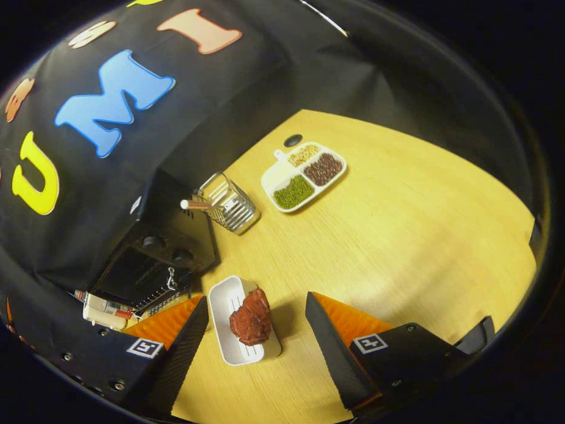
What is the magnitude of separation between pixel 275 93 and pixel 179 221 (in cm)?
49.5

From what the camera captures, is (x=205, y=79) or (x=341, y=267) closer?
(x=341, y=267)

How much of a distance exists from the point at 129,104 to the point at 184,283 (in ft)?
1.844

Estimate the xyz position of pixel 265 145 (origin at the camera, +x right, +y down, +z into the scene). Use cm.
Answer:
(-4.4, -21.2, 51.9)

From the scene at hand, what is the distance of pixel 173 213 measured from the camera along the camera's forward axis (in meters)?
0.314

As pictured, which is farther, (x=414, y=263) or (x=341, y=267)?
(x=341, y=267)

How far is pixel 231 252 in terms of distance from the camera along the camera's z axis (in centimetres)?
34.9

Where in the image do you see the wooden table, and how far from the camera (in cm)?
(410, 236), 20.6 cm

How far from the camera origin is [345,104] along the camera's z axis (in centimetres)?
53.9

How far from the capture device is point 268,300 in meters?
0.252

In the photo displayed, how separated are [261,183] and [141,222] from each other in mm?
245

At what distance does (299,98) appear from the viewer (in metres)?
0.521

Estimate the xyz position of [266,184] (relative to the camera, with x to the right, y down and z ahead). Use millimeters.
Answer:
(-30, -62, 385)

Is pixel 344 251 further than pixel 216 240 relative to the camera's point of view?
No

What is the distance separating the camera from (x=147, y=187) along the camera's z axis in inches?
11.90

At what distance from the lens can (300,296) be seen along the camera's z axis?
9.15 inches

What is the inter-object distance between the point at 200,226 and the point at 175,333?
1.037 feet

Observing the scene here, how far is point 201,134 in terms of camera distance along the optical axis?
1.571 feet

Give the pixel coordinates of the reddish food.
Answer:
(250,321)
